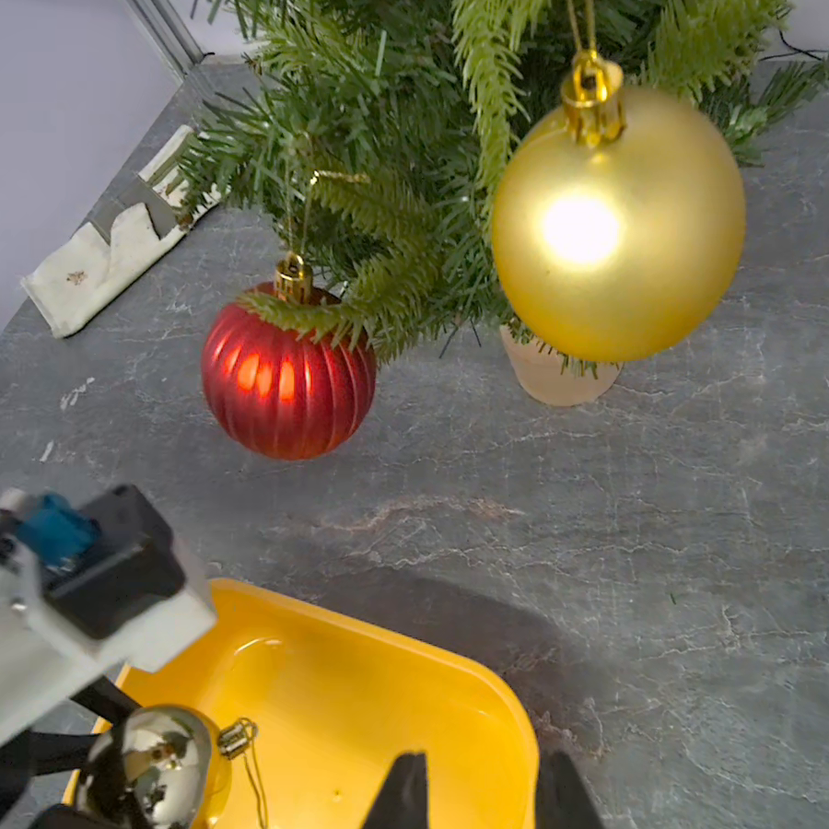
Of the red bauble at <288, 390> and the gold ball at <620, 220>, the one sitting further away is the red bauble.
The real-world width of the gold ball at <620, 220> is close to 5.5 cm.
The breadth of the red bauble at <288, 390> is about 3.9 cm.
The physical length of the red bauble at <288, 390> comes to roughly 5.4 cm.
